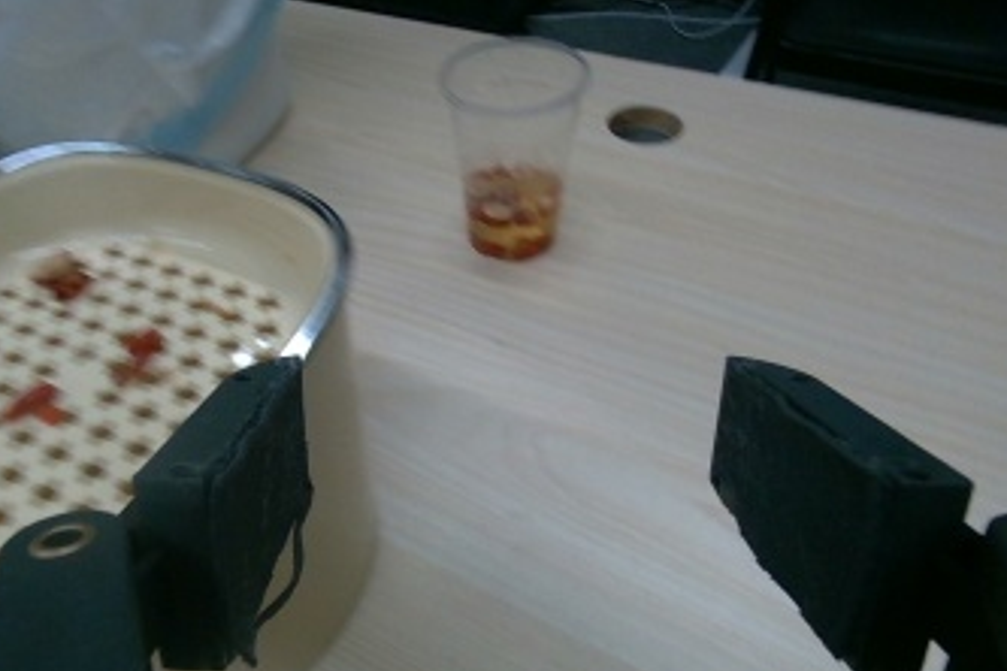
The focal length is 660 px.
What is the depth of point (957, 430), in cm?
27.1
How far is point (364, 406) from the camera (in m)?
0.296
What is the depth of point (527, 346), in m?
0.314
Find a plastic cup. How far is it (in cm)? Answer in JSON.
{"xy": [512, 80], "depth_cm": 33.1}
